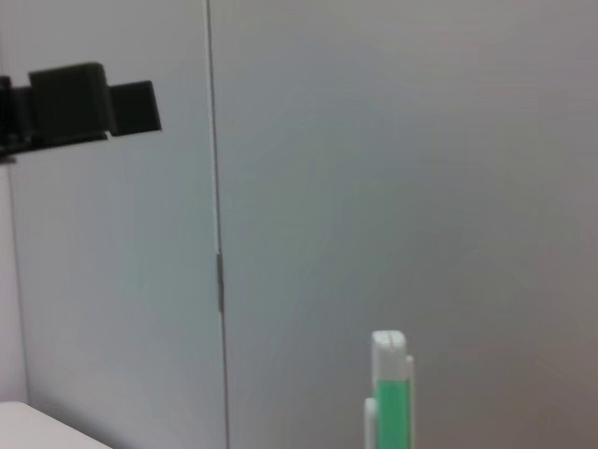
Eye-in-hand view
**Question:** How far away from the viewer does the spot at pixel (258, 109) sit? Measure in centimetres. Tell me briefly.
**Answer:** Close to 41.2 cm.

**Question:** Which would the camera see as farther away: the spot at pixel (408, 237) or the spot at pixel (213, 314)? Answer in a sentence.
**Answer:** The spot at pixel (213, 314) is further.

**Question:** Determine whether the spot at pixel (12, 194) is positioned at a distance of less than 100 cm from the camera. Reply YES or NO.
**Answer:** YES

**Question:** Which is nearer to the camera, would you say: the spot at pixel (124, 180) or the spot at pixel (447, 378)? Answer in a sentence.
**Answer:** The spot at pixel (447, 378) is in front.

